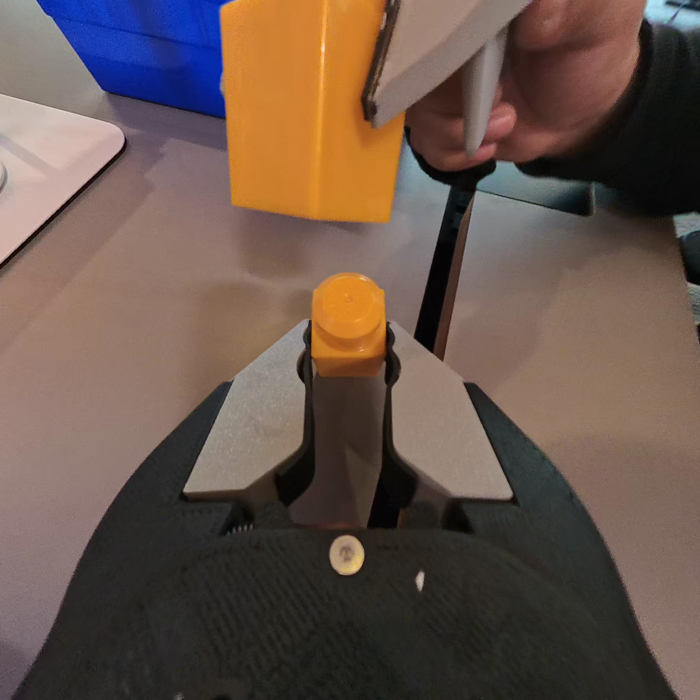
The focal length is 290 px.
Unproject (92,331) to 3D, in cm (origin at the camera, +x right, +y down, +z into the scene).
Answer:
(-15.5, -1.1, 17.6)

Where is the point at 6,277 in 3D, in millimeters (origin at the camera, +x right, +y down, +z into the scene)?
(-221, -46, 189)

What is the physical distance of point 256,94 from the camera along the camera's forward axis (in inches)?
2.39

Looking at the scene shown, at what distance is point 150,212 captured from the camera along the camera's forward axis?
0.217 m

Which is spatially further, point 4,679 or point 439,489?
point 4,679

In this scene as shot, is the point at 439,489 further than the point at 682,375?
No

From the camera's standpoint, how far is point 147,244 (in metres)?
0.205

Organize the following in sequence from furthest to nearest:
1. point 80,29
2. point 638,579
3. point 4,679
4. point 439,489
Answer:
point 80,29, point 638,579, point 4,679, point 439,489

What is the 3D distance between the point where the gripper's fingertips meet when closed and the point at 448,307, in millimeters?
81

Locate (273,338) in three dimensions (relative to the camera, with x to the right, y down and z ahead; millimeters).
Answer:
(-47, -7, 180)

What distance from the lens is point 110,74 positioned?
257 mm

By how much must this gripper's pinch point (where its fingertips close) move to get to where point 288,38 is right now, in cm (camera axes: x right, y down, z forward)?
(-1.1, -4.2, -9.9)

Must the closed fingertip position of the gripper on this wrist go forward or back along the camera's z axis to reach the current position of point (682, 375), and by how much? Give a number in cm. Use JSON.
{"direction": "forward", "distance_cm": 2.8}

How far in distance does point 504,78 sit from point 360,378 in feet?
0.548

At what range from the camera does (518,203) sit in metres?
0.238

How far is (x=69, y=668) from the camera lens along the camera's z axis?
4.1cm

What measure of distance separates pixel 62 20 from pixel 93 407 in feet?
1.004

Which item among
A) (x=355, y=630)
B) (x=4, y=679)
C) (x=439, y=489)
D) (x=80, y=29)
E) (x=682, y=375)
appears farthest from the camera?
(x=80, y=29)

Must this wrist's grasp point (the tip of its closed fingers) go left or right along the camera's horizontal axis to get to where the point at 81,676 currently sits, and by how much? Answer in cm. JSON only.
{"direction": "left", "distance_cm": 3.4}

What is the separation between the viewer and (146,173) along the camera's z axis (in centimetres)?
23.4

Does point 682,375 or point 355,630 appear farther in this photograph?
point 682,375

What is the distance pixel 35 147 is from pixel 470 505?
0.379 meters

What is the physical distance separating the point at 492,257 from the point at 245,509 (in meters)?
0.220

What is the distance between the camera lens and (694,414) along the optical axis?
6.70 inches

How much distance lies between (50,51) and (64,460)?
423mm

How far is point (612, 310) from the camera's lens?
0.198m

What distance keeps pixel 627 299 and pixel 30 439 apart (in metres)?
0.368
